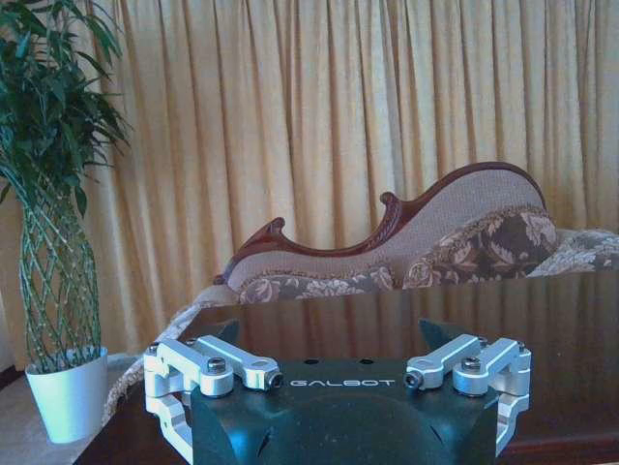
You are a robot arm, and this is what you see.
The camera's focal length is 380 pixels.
From the camera, how far is the surface at (292, 95)? Measure in m. approximately 2.33m
distance from the surface at (577, 328) to the surface at (68, 257)? Measure in m. approximately 1.90m
The surface at (326, 198) — depth? Measure in m. approximately 2.39m
Give me the depth of the surface at (68, 257). Measure in m. approximately 1.71m
Distance between the surface at (198, 47) and the surface at (247, 63) please
Measure in m. approximately 0.30m
